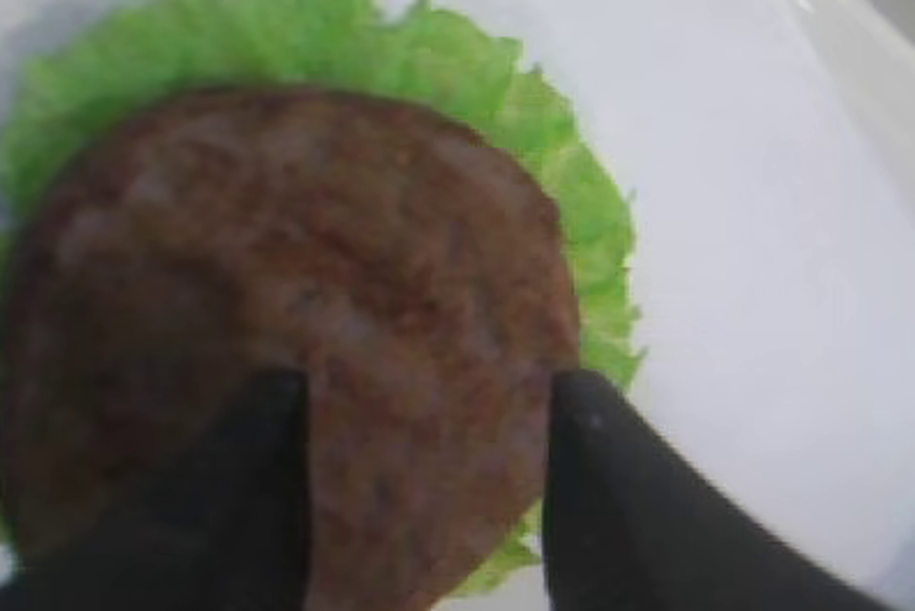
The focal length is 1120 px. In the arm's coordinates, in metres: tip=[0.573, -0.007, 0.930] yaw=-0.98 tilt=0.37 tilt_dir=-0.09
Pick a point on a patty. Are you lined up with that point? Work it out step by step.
Patty: pixel (280, 317)
Spot straight below the gripper: (357, 363)
Offset right in the picture ≈ -0.012 m
Offset up in the picture ≈ 0.008 m
Picture right, in the arm's axes = (cos(yaw), sin(yaw)) = (cos(-0.98), sin(-0.98)) = (0.557, -0.830)
Picture up, in the arm's axes = (-sin(yaw), cos(yaw)) = (0.830, 0.557)
Move = offset right × picture right + offset up × picture up = -0.012 × (0.557, -0.830) + 0.008 × (0.830, 0.557) = (0.000, 0.014) m
New position = tip + move = (0.573, -0.007) + (0.000, 0.014) = (0.573, 0.007) m
Distance to move = √(0.000² + 0.014²) = 0.014 m
Lined up (within 0.02 m)? 0.014 < 0.02, so yes
